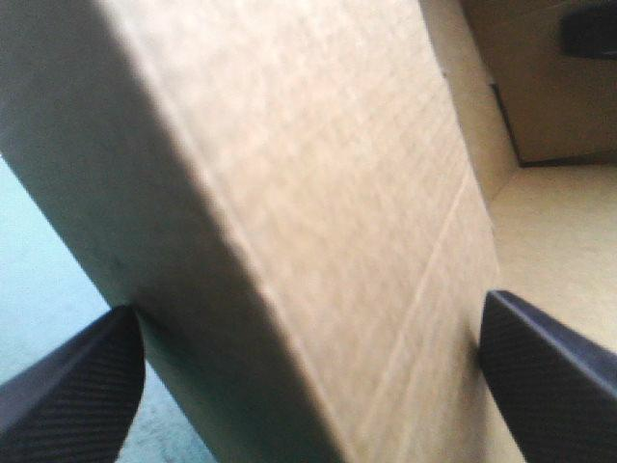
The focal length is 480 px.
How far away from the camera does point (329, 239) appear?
84 millimetres

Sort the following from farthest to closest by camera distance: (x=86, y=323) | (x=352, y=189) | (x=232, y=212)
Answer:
1. (x=86, y=323)
2. (x=352, y=189)
3. (x=232, y=212)

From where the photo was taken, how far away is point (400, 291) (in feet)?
0.333

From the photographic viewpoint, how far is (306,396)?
0.249 ft

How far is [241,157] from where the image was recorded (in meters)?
0.071

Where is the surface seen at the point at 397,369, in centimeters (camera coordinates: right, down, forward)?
(1.8, 3.2, 9.4)

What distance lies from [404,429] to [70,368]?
0.063 meters

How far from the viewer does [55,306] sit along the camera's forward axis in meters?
0.440

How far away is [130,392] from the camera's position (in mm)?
111

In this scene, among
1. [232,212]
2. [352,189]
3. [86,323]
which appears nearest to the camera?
[232,212]

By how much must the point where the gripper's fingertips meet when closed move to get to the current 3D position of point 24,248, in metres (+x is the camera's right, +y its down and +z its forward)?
(-0.275, 0.008, 0.350)

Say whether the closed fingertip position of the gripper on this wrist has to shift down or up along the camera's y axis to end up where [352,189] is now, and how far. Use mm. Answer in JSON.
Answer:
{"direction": "up", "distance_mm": 35}

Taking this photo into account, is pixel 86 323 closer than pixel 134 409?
No

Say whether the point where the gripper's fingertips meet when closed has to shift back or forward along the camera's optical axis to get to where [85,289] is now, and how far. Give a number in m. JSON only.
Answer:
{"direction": "forward", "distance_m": 0.336}

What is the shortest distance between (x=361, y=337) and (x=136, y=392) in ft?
0.200

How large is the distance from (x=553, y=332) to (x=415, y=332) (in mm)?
26

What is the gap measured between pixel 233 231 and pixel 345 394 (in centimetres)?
3.4

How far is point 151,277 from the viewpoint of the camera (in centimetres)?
9.8

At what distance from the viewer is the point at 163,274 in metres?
0.092

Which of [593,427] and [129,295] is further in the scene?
[129,295]

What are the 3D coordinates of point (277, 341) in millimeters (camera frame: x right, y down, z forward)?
(-4, 21, 73)

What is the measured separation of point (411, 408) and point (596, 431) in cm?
3.2

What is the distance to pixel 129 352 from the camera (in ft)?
0.362

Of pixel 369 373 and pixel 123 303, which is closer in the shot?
pixel 369 373

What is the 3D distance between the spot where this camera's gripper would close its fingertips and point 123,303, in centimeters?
4.8

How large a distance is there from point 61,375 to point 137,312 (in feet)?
0.110

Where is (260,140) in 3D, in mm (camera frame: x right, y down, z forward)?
(-7, -11, 76)
